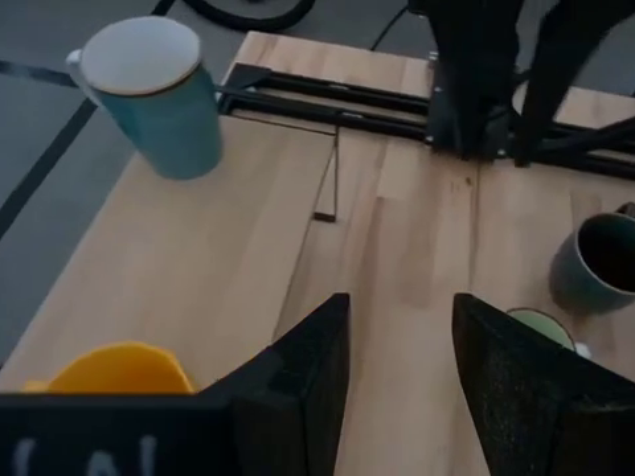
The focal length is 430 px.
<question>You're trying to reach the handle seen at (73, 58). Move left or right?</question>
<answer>Left.</answer>
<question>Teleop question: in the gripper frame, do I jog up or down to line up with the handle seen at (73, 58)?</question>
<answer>Up.</answer>
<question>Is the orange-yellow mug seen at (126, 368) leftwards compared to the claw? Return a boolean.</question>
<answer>True</answer>
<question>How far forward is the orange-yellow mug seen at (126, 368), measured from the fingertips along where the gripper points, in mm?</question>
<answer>Roughly 116 millimetres.</answer>
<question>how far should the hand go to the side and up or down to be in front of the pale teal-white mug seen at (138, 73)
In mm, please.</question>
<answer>Left 188 millimetres, up 66 millimetres.</answer>
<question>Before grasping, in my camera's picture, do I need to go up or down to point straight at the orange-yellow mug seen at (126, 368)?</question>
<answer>Down.</answer>
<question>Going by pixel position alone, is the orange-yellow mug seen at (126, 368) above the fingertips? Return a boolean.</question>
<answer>False.</answer>
